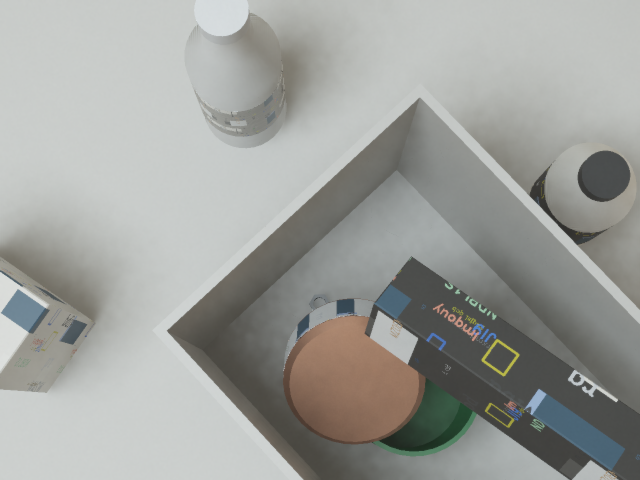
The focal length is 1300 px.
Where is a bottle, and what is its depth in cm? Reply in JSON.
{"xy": [236, 72], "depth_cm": 77.3}
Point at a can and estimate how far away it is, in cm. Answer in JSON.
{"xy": [347, 377], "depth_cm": 76.9}
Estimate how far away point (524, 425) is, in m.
0.71
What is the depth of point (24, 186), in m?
0.93
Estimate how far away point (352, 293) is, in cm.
92.1
